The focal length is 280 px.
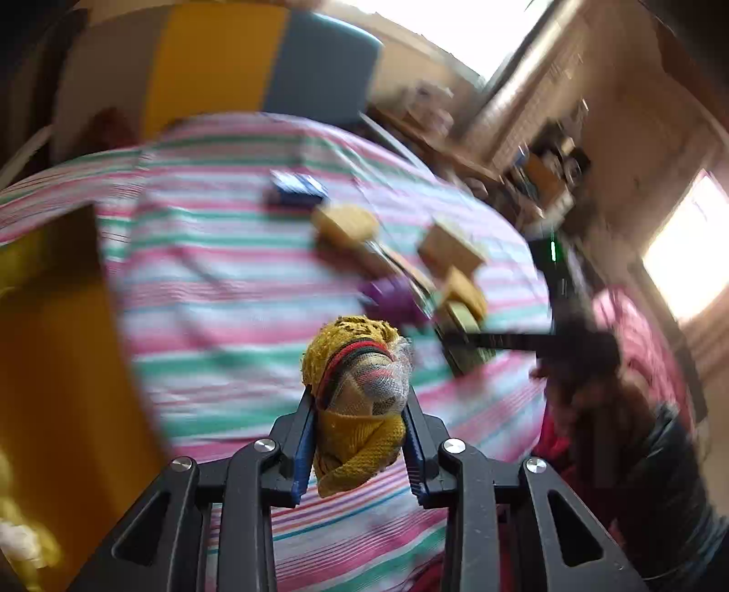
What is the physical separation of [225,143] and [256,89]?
521mm

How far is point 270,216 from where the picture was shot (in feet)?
0.99

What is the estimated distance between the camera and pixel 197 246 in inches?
9.08

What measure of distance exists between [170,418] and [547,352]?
26.3cm

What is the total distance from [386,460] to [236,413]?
0.399 feet

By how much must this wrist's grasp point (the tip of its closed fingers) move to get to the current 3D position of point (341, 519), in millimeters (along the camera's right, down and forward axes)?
(-11, 97, 16)

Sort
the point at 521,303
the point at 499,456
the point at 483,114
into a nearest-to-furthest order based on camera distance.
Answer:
the point at 499,456 → the point at 521,303 → the point at 483,114

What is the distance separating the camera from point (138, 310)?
171 millimetres

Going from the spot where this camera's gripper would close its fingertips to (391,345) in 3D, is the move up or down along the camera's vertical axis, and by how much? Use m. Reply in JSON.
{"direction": "up", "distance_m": 0.024}

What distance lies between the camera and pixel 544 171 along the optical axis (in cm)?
156.3

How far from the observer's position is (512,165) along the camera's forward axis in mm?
1426

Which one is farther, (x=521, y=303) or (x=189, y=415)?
(x=521, y=303)

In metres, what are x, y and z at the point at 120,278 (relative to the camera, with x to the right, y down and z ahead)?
(-0.212, -0.034, 0.180)

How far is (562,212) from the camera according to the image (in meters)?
1.74

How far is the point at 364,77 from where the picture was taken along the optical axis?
0.72 metres

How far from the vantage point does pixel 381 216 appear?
40.2 centimetres

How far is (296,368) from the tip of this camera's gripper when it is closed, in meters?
0.09

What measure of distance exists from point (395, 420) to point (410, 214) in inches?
16.67

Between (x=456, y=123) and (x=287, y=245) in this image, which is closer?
(x=287, y=245)

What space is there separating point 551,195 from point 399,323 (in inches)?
83.81

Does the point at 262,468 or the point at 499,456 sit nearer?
the point at 262,468

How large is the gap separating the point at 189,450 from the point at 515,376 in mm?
346

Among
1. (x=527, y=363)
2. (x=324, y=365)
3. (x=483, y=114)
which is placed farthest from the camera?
(x=483, y=114)

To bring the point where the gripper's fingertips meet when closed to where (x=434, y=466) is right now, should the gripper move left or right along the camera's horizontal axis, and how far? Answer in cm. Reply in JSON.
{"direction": "right", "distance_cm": 2.2}

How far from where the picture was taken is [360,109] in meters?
0.81

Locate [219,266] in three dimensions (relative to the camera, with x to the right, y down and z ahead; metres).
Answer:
(-0.127, -0.046, 0.230)

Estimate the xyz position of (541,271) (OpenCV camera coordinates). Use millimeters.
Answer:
(145, -36, 187)
